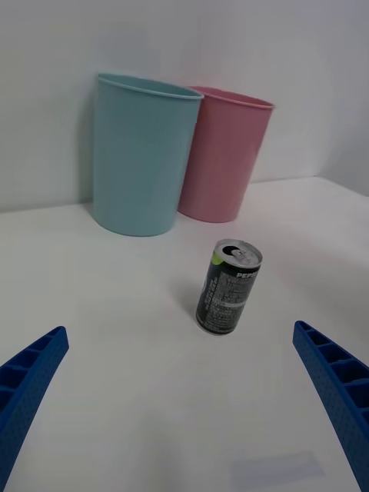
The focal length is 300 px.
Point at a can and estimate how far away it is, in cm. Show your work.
Pixel: (227, 288)
Opposite edges: (212, 332), (242, 241)
Apparent span = √((242 - 212)² + (332 - 241)²) = 96 px
Physical span ≈ 11.1 cm
Distance from the camera = focal length × physical span / apparent span = 300 × 11.1 / 96 = 34.7 cm
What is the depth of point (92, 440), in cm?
23.8
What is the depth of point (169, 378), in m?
0.296
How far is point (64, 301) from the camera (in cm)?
35.8
